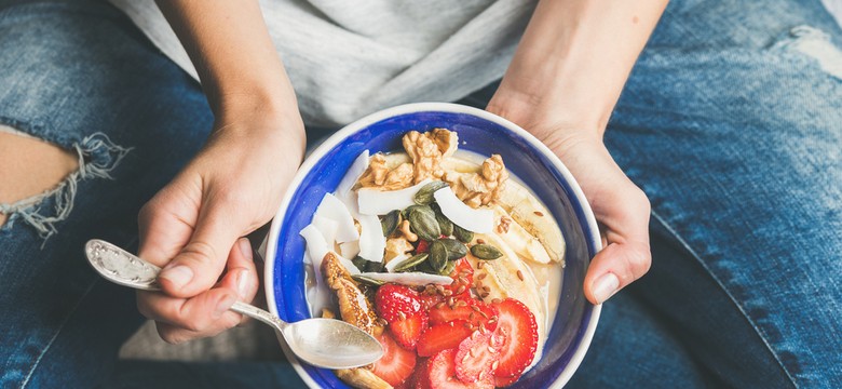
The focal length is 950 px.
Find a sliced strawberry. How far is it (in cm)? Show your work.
Position in the image: (515, 337)
Edge pixels: (515, 299), (516, 376)
Apparent size = sqrt((516 - 515)**2 + (376 - 299)**2) = 77 px
Real size ~ 3.9 cm
Distance from the camera = focal length * real size / apparent size = 950 * 3.9 / 77 = 48.1 cm
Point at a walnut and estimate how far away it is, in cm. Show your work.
Position in the image: (479, 183)
Edge pixels: (453, 191), (507, 173)
Apparent size = sqrt((507 - 453)**2 + (191 - 173)**2) = 57 px
Real size ~ 3.0 cm
Distance from the camera = focal length * real size / apparent size = 950 * 3.0 / 57 = 50.0 cm
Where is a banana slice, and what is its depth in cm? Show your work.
Position in the image: (512, 283)
Edge pixels: (477, 233), (546, 334)
Apparent size = sqrt((546 - 477)**2 + (334 - 233)**2) = 122 px
Real size ~ 6.4 cm
Distance from the camera = focal length * real size / apparent size = 950 * 6.4 / 122 = 49.8 cm
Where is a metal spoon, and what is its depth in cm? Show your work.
Position in the image: (297, 334)
Edge pixels: (85, 252), (379, 358)
Apparent size = sqrt((379 - 85)**2 + (358 - 252)**2) = 313 px
Real size ~ 15.6 cm
Distance from the camera = focal length * real size / apparent size = 950 * 15.6 / 313 = 47.3 cm
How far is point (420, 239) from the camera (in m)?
0.509
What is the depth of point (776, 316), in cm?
58.1
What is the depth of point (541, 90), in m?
0.556
